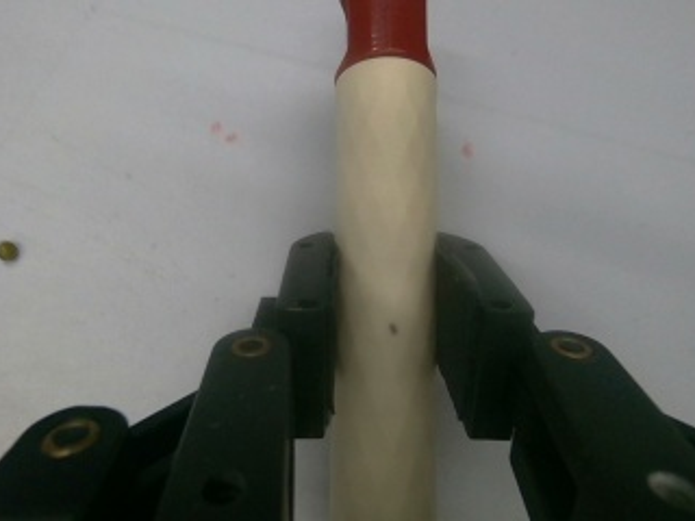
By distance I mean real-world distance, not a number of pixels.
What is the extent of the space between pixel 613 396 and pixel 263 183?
0.105 meters

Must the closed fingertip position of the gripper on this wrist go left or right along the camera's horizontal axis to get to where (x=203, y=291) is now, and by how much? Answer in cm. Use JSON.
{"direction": "left", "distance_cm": 4.7}

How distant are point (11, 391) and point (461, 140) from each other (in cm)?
14.1

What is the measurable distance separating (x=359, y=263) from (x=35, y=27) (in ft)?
0.494

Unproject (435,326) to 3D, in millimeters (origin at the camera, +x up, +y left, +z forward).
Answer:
(-13, -17, 92)

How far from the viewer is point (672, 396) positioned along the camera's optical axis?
11.9cm

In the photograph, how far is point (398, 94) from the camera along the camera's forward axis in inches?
3.63

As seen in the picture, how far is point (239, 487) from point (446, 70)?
0.461 ft

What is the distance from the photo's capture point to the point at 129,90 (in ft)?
0.490

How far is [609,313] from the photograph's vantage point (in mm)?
126

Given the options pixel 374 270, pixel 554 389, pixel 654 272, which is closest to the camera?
pixel 554 389

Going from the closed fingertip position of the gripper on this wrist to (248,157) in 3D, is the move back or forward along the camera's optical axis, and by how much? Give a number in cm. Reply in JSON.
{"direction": "forward", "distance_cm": 2.9}

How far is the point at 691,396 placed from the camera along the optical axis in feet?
0.389

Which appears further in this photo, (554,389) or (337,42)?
(337,42)

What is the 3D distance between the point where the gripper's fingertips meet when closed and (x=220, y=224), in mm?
52

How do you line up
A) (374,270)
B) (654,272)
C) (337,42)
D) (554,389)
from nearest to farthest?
(554,389)
(374,270)
(654,272)
(337,42)

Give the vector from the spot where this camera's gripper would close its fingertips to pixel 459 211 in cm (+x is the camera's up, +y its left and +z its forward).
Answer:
(2.0, -2.4, 2.3)

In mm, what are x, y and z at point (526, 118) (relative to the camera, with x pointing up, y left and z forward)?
(44, -56, 146)

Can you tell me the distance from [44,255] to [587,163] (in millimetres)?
159

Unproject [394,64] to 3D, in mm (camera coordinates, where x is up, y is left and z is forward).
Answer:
(39, -9, 93)

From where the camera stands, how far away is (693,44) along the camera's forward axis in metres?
0.156

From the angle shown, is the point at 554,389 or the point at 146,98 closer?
the point at 554,389

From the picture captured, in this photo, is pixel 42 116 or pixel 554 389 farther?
pixel 42 116

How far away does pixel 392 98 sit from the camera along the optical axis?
92mm

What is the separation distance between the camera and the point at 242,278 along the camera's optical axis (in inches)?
5.05

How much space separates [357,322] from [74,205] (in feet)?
0.318

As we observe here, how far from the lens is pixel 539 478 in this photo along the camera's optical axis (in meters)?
0.068
